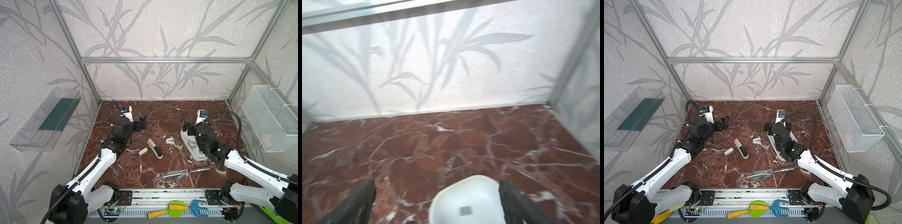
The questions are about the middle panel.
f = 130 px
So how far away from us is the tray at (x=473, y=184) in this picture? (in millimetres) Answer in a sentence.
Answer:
In camera coordinates, the tray at (x=473, y=184) has a depth of 304mm.
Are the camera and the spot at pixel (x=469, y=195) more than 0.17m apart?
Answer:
yes
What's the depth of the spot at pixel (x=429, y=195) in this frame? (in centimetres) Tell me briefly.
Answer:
The depth of the spot at pixel (x=429, y=195) is 33.3cm.
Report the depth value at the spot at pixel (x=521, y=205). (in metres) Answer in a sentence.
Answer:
The spot at pixel (x=521, y=205) lies at roughly 0.074m from the camera.
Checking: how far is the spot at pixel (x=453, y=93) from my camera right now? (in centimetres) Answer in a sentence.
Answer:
The camera is separated from the spot at pixel (x=453, y=93) by 58.2cm.
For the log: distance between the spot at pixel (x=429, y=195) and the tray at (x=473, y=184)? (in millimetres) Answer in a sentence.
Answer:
In the real scene, the spot at pixel (x=429, y=195) and the tray at (x=473, y=184) are separated by 125mm, point to point.
